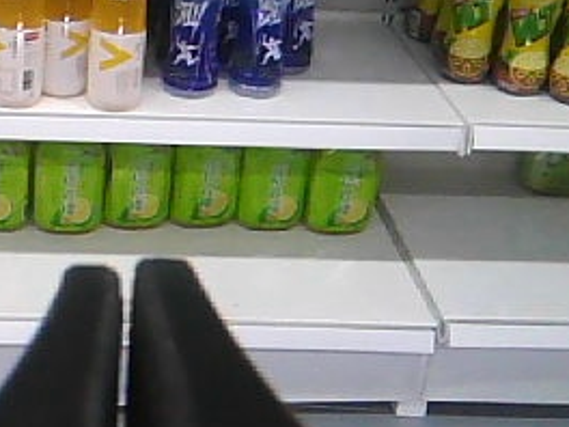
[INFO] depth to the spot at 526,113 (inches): 55.5
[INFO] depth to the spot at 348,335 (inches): 55.5
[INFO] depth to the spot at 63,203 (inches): 57.1
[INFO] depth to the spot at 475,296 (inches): 58.6
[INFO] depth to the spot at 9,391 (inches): 3.4
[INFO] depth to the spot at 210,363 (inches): 3.7
